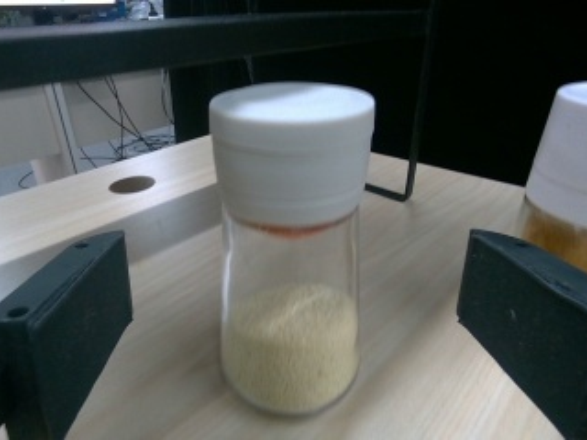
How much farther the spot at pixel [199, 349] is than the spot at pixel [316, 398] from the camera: 55 mm.
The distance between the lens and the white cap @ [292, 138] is 131 mm.
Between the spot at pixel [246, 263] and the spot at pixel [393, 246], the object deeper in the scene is the spot at pixel [393, 246].
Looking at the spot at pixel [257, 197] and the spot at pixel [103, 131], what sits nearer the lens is the spot at pixel [257, 197].
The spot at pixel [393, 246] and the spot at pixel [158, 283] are 207 mm apart.
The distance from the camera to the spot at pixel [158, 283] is 319 mm.
